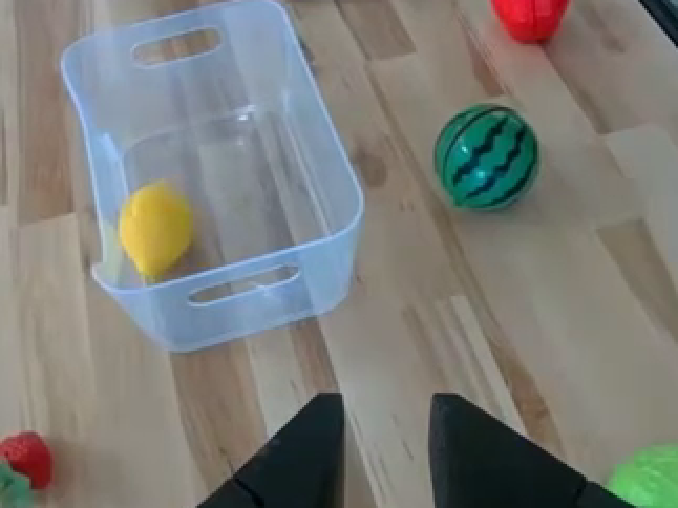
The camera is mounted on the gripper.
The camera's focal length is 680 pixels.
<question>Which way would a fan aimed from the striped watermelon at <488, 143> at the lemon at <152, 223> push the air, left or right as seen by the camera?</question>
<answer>left</answer>
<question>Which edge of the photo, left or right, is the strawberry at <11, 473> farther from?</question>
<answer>right</answer>
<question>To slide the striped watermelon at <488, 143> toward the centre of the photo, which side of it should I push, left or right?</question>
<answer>right</answer>
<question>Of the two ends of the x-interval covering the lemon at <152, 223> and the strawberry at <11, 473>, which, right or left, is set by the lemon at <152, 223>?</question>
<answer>right</answer>
